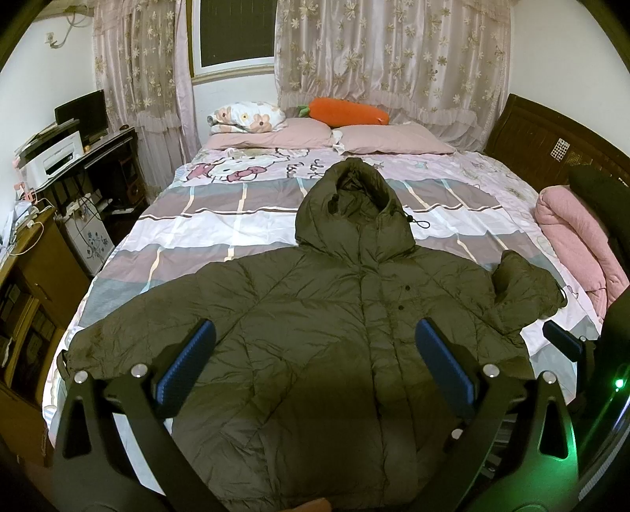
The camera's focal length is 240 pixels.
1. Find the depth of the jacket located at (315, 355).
Approximately 345mm.
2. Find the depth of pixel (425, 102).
Approximately 1239mm.
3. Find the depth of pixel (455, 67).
Approximately 1040mm.
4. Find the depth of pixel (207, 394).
Approximately 269mm.
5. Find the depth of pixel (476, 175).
Approximately 969mm.
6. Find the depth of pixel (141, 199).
Approximately 1467mm.
